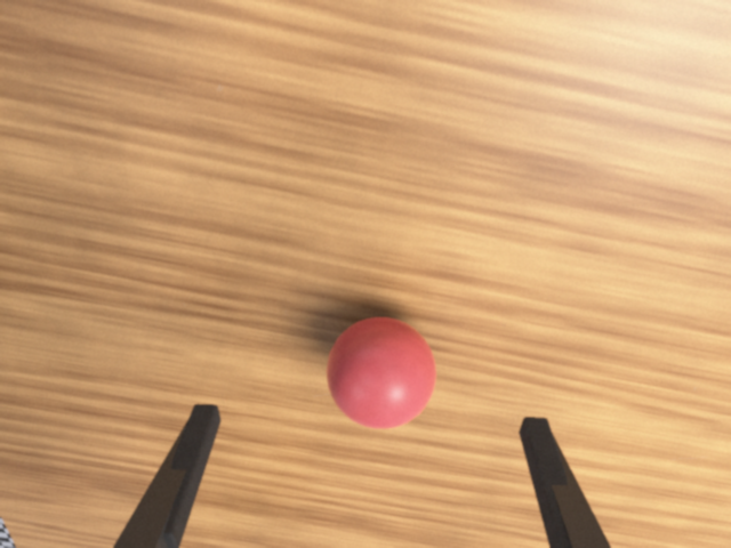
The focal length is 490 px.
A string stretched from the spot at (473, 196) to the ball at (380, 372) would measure 0.064 m.
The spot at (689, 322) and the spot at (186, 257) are 0.187 m apart.
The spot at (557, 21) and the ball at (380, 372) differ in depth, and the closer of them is the spot at (557, 21).
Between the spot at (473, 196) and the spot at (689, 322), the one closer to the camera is the spot at (473, 196).
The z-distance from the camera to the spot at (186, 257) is 0.178 m.
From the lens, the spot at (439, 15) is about 0.127 m away.
